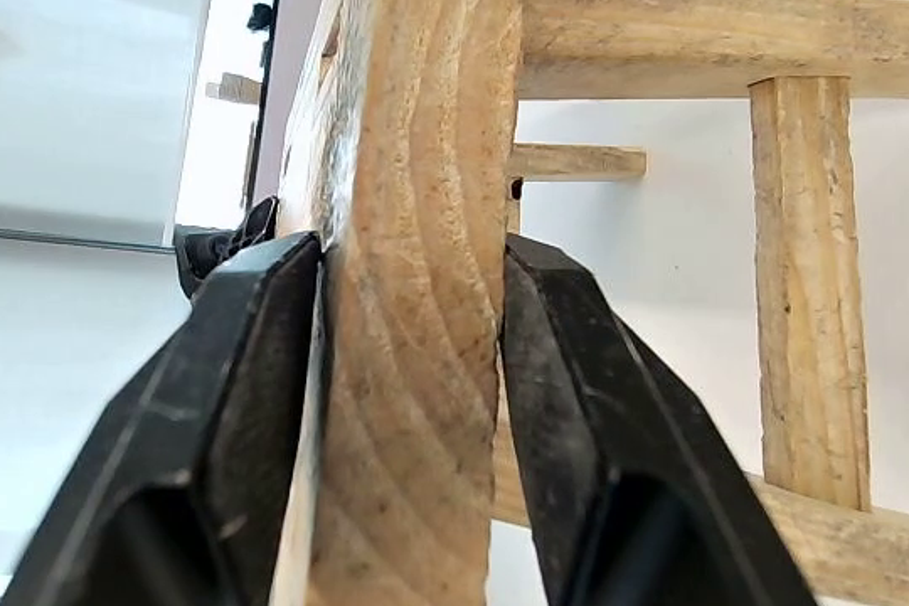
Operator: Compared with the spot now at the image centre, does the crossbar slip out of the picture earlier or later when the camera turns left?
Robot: earlier
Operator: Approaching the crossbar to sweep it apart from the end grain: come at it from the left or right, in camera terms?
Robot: left
